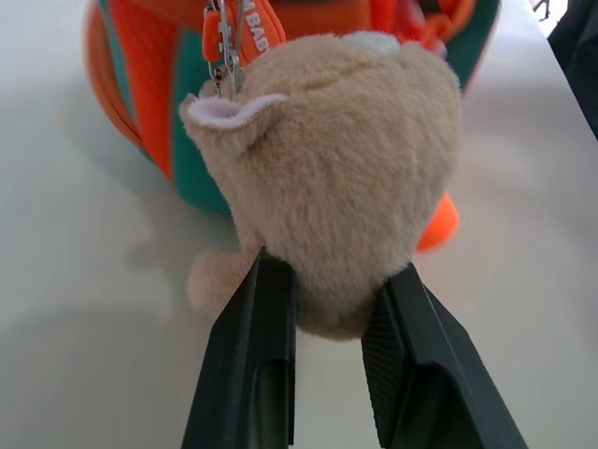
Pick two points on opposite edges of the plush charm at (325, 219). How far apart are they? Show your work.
True size ≈ 6.6 cm
Opposite edges: (318, 34), (330, 338)
Size in pixels = √((330 - 318)² + (338 - 34)²) = 304 px
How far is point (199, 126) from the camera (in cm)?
7.4
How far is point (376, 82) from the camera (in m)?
0.07
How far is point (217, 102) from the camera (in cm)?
7.8
